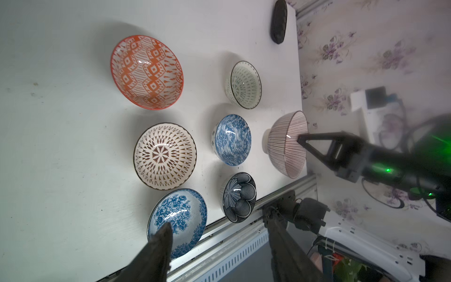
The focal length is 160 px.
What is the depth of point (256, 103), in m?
0.436
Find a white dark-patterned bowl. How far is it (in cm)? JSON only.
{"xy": [165, 155], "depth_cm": 32.4}
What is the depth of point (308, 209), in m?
0.487
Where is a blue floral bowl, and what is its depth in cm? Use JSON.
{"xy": [180, 209], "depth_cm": 34.7}
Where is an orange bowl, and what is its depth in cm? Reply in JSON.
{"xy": [146, 68], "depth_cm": 30.8}
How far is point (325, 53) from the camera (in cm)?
71.5
